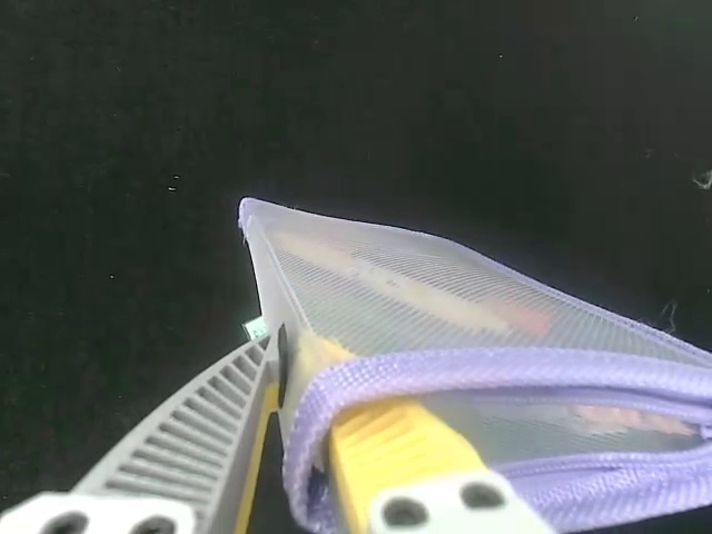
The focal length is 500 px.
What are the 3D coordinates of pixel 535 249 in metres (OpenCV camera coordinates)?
(0.134, -0.008, 0.353)

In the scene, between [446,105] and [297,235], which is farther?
[446,105]

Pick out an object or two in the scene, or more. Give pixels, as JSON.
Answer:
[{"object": "pouch", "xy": [445, 302]}]

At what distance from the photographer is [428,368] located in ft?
0.352

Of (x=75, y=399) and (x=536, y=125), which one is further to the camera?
(x=536, y=125)

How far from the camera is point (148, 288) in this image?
29.5cm

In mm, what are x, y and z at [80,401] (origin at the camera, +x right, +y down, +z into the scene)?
(-145, 77, 279)

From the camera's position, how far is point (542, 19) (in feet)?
1.249

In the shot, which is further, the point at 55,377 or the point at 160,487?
the point at 55,377

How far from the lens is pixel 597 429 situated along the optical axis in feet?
0.450

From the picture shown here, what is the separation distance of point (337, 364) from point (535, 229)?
0.942 ft

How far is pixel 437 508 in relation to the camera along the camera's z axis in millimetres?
72

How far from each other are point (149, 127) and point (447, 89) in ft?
0.658

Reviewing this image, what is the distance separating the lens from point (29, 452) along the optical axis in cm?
27.0

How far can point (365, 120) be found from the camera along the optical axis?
33.9cm

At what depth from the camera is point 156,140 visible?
30.7cm

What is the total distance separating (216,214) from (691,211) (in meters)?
0.351

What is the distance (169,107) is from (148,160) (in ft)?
0.119
